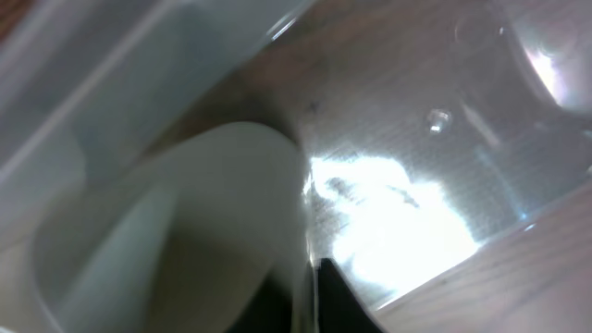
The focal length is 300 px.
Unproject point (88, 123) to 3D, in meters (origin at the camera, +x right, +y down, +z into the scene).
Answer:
(-0.105, -0.022, 0.148)

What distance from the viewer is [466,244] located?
169mm

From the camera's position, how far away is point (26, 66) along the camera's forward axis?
0.139 m

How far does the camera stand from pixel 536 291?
0.180 m

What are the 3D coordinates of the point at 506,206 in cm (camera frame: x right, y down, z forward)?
(11.2, 2.1, 16.1)

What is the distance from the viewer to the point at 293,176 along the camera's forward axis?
15.4 centimetres

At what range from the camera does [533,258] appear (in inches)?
6.78

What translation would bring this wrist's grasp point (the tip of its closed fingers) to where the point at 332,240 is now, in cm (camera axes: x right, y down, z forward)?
(2.0, 0.7, 7.3)

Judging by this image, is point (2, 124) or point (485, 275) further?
point (485, 275)

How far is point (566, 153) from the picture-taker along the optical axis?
15.0cm

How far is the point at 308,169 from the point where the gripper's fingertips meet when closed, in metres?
0.067

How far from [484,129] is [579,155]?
2.07 inches

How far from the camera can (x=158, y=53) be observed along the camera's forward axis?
5.34 inches

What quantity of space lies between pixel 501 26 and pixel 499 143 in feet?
0.180

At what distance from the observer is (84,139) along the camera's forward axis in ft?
0.495

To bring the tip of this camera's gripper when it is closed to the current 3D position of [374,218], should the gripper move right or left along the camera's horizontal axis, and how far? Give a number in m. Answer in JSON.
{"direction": "right", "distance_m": 0.042}

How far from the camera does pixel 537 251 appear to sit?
170 millimetres

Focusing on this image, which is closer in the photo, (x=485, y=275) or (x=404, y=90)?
(x=404, y=90)

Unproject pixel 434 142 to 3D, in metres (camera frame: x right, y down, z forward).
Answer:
(0.068, -0.012, 0.150)

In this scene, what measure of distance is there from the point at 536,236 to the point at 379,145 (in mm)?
107

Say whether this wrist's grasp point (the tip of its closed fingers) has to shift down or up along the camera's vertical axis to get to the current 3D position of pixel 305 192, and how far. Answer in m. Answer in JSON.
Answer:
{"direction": "up", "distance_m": 0.020}

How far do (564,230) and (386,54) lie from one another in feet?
0.466

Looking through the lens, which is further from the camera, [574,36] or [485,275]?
[485,275]

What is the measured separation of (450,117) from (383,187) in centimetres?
4.7

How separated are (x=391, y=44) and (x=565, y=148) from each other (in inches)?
4.10
